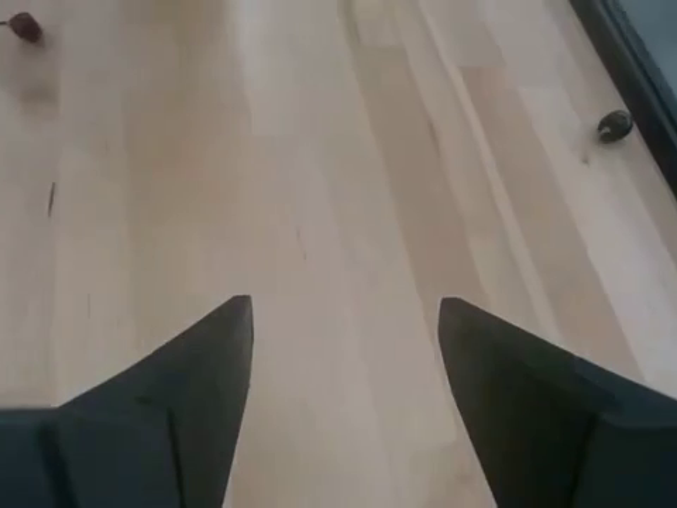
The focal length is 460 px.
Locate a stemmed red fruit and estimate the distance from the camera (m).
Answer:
[23, 23], 0.326 m

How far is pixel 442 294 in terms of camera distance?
32.1 centimetres

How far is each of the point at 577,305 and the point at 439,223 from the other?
0.11 m

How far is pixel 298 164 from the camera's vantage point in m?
0.34

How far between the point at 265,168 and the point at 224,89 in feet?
0.26

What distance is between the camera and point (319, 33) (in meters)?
0.39

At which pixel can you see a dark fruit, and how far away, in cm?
(612, 126), 39.6 cm

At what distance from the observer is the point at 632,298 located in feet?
1.15

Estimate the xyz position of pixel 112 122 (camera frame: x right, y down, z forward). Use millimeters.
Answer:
(-166, -97, 321)

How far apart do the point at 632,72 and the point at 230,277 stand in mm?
396

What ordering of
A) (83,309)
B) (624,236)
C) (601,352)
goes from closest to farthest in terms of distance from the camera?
(83,309), (601,352), (624,236)

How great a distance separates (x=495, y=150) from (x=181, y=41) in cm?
27.0

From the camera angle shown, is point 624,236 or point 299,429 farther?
point 624,236

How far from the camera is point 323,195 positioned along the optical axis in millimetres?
333

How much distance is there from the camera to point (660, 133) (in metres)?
0.41

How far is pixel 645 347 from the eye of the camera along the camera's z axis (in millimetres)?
337

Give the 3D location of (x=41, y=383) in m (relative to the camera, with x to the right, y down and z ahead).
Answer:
(-0.170, 0.074, 0.247)

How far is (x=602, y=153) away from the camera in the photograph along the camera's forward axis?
0.40 m

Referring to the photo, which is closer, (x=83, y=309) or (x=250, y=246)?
(x=83, y=309)
